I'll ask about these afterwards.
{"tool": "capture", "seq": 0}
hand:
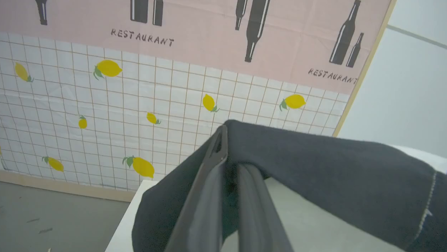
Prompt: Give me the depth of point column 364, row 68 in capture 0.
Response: About 55.6cm.

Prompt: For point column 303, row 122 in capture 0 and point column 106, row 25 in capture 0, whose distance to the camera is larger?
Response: Point column 303, row 122 in capture 0.

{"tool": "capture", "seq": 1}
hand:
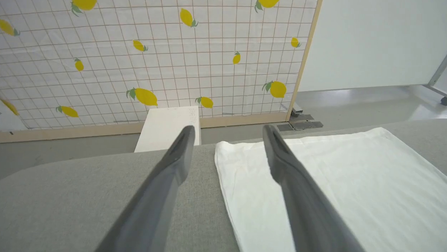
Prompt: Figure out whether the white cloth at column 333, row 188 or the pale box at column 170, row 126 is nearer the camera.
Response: The white cloth.

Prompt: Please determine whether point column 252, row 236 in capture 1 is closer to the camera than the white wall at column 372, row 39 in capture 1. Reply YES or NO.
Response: YES.

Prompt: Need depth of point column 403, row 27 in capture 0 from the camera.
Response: About 59.1cm.

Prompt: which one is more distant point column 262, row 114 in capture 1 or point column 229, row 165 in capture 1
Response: Point column 262, row 114 in capture 1.

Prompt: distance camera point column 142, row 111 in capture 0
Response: About 58.1cm.

